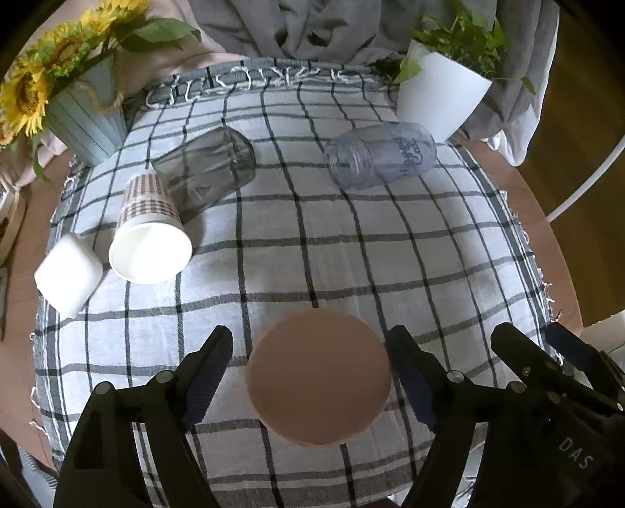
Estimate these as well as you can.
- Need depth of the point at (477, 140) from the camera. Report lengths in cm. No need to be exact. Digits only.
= 37
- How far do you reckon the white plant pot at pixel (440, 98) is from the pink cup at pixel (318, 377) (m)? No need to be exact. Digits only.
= 0.37
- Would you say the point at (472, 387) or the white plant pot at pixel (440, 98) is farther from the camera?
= white plant pot at pixel (440, 98)
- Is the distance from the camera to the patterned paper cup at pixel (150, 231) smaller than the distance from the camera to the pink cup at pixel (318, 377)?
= no
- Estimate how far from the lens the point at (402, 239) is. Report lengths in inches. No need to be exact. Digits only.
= 9
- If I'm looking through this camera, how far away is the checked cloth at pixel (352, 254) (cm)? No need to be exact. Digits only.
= 22
